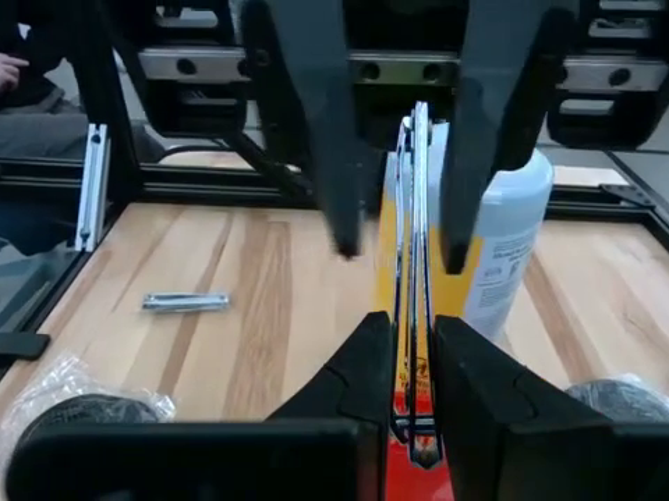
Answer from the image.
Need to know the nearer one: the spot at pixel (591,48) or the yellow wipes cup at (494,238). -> spot at pixel (591,48)
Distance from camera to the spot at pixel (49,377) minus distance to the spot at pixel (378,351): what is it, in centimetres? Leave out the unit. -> 31.0
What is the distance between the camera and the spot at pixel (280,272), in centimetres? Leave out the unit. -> 52.0
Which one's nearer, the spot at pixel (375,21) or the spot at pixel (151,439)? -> spot at pixel (151,439)
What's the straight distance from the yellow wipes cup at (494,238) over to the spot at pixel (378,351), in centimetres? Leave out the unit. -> 21.6
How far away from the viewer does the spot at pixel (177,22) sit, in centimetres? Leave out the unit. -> 15.2
